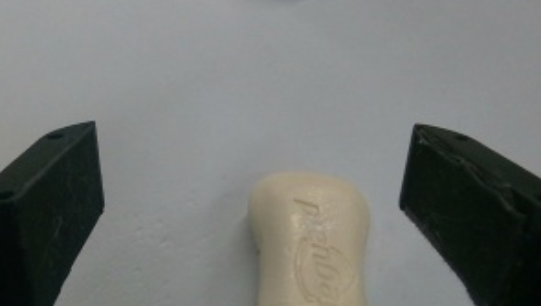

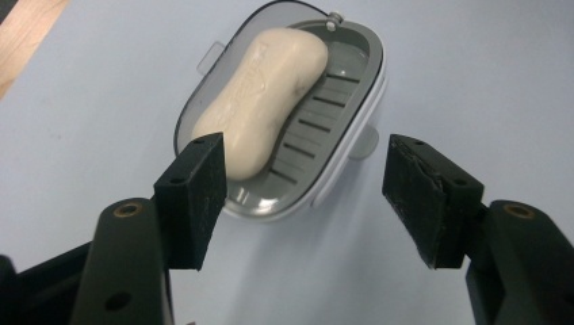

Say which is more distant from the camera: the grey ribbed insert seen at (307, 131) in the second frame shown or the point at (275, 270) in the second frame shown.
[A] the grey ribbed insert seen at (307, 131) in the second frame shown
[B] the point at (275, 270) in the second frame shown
[B] the point at (275, 270) in the second frame shown

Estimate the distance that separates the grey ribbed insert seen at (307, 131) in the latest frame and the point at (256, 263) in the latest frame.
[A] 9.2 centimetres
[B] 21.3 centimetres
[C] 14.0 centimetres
[A] 9.2 centimetres

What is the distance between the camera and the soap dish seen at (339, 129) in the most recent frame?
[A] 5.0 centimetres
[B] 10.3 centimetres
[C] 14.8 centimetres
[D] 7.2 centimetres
[C] 14.8 centimetres

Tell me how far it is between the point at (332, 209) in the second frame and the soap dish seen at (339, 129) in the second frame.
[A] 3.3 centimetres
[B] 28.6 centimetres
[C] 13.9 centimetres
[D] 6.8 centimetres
[D] 6.8 centimetres

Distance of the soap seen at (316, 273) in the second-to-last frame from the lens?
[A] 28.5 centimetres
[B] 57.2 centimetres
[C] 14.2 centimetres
[C] 14.2 centimetres

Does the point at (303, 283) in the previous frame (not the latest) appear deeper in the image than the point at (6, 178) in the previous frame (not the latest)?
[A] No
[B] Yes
[B] Yes

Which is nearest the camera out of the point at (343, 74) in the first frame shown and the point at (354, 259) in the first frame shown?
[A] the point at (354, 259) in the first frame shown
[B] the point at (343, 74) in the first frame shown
[A] the point at (354, 259) in the first frame shown

